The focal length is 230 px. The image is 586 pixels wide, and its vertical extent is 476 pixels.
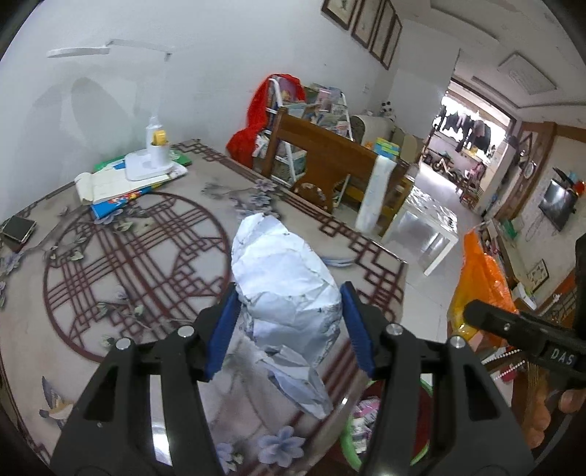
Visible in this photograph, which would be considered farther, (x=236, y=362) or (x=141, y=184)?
(x=141, y=184)

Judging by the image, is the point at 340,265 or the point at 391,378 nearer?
the point at 391,378

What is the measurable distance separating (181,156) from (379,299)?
702 mm

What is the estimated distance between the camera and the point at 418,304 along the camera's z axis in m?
1.403

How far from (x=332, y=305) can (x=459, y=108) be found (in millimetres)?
6075

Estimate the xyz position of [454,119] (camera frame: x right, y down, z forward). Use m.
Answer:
(3.899, -2.635, 3.863)

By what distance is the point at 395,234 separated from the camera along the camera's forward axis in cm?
202.3

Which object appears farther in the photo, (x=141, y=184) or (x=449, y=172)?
(x=449, y=172)

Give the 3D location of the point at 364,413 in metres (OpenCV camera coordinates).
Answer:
(0.166, 0.417, 0.363)

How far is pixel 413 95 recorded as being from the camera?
2571 millimetres

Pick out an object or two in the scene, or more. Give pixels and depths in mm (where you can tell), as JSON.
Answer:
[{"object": "green-rimmed bin", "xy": [348, 439]}, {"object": "crumpled paper wad", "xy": [284, 289], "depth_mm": 96}, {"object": "patterned table", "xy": [121, 256], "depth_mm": 339}]

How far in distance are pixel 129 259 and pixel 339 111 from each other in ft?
5.432

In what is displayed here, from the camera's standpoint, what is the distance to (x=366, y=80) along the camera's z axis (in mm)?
1904

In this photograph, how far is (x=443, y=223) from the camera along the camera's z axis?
152.0 cm

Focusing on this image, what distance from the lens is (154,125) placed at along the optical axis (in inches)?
20.68

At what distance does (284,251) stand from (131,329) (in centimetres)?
31.2

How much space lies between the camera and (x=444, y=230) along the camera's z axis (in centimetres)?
145.7

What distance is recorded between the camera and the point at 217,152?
2.465ft
